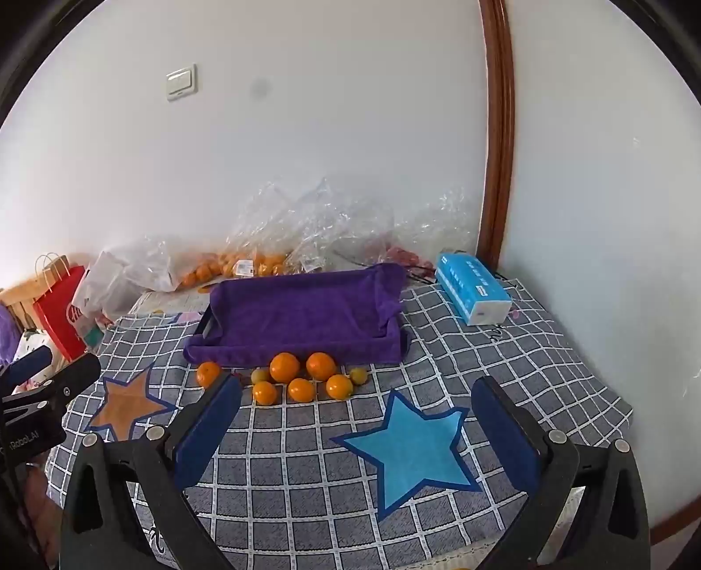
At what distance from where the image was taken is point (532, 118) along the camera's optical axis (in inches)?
17.18

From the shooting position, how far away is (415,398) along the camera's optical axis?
1.054ft

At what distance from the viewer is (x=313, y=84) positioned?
496 millimetres

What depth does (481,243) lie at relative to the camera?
28.00 inches

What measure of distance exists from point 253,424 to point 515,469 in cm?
31.1

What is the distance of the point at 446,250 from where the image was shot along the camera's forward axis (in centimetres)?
63.5

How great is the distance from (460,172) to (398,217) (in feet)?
0.693

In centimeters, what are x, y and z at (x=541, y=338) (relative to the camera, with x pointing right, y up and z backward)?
(33.2, -9.0, -38.2)

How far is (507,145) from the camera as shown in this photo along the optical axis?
21.30 inches

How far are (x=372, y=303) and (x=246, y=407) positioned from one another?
280 mm

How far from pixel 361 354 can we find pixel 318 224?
1.016ft

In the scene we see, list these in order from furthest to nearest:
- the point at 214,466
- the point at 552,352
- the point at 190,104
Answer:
the point at 190,104 → the point at 552,352 → the point at 214,466

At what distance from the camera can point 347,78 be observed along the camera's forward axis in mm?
495

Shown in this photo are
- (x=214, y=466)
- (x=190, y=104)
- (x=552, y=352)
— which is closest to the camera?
(x=214, y=466)

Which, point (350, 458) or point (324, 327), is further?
point (324, 327)

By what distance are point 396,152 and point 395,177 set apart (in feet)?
0.204

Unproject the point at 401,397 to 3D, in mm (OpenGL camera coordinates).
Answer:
(65, -144, -325)

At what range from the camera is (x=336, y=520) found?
0.193m

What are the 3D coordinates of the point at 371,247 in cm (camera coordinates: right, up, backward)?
(4.4, 7.7, -56.2)

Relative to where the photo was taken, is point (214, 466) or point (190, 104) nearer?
point (214, 466)

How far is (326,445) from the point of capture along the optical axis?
0.265 metres

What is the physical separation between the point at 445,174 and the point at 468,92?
24.2 centimetres

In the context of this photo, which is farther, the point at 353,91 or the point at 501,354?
the point at 353,91
